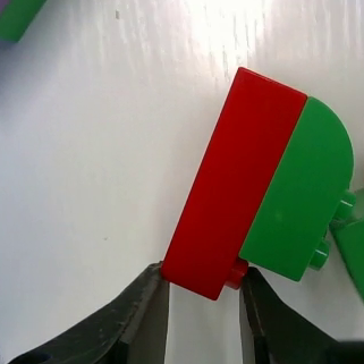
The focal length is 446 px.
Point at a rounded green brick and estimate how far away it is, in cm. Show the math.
Position in the image: (299, 193)
Endpoints: (275, 272), (341, 121)
Size in pixels = √((341 − 275)² + (272 − 121)²) = 165 px
Real size ≈ 4.6 cm
Depth = focal length × real size ÷ size in pixels = 446 × 4.6 ÷ 165 = 12.4 cm
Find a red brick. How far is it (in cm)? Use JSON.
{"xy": [237, 183], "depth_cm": 12.3}
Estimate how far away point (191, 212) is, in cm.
12.8
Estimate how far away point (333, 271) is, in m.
0.173
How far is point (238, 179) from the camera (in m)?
0.122
